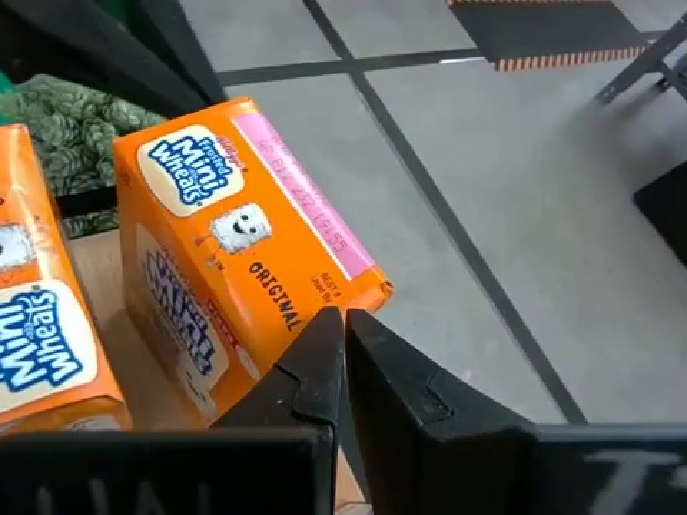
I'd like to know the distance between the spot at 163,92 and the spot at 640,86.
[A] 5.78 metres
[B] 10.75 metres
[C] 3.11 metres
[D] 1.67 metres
C
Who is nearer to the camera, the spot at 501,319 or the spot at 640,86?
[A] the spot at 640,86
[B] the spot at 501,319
B
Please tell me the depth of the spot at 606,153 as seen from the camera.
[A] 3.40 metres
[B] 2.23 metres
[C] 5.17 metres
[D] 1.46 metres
B
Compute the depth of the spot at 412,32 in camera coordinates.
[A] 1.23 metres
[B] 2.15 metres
B
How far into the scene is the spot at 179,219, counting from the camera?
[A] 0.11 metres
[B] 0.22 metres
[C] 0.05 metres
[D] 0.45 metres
A
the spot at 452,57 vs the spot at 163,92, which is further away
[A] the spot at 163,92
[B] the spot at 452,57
B
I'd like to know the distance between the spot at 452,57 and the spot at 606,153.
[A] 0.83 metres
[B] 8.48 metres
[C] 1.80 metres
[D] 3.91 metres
A
